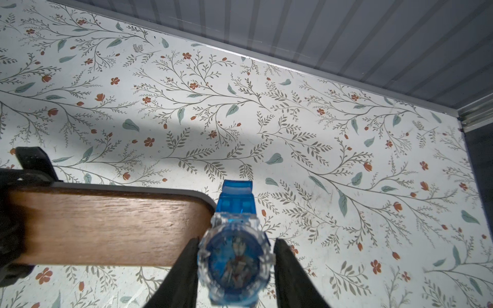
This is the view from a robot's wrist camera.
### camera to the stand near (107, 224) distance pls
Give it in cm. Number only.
11

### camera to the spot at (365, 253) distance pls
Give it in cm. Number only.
27

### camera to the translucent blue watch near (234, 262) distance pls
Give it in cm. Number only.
9

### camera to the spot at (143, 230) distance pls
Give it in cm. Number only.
11

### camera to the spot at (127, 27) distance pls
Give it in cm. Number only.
38

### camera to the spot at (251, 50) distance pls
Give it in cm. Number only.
42

